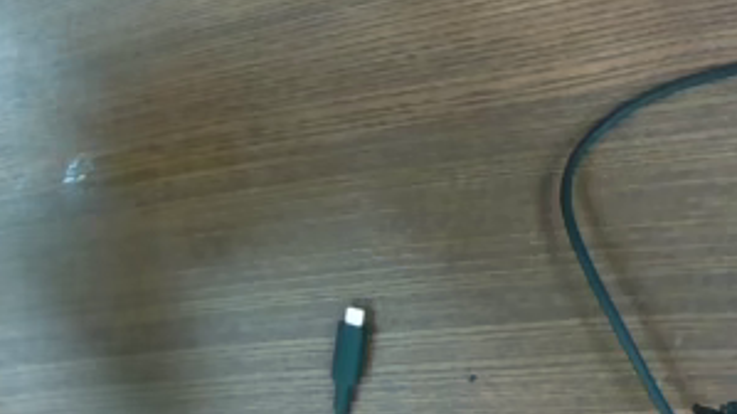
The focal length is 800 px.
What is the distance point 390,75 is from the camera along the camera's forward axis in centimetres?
32.4

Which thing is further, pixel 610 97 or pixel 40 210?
pixel 40 210

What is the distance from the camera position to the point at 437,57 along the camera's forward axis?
1.048ft

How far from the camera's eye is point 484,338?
0.312 m

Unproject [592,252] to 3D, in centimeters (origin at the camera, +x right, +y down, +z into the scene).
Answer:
(8.2, 1.6, 30.2)

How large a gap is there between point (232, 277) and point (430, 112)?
0.108m

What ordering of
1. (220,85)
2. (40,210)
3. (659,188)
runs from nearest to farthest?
1. (659,188)
2. (220,85)
3. (40,210)

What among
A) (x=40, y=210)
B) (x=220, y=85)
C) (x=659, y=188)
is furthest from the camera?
(x=40, y=210)

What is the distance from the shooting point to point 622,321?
0.297 m

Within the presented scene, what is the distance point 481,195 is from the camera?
1.029ft

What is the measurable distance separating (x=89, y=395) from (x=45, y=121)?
0.420 feet

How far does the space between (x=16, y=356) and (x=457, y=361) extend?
0.206 m

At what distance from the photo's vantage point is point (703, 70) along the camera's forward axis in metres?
0.293

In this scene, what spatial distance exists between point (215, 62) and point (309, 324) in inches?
4.71

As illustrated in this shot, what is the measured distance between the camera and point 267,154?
13.29 inches

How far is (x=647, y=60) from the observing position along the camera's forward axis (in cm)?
29.8

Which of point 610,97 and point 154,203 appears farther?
point 154,203

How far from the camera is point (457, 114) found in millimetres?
317

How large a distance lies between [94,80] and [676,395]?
0.904ft

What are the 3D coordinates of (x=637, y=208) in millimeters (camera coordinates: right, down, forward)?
(98, 0, 298)

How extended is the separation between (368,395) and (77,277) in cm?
14.4

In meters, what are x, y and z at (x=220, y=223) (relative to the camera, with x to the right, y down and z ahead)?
(-0.064, 0.007, 0.343)

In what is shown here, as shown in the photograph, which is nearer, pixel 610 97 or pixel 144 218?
pixel 610 97
